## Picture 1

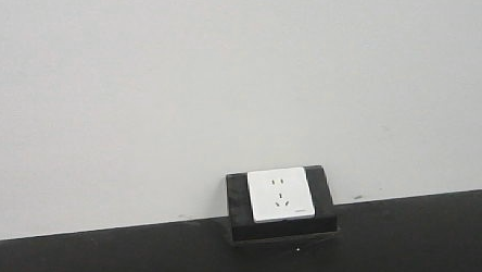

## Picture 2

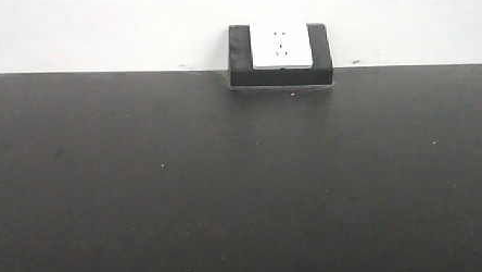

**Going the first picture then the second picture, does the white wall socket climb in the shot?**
yes

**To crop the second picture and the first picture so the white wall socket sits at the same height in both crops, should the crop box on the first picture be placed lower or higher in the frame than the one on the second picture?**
lower

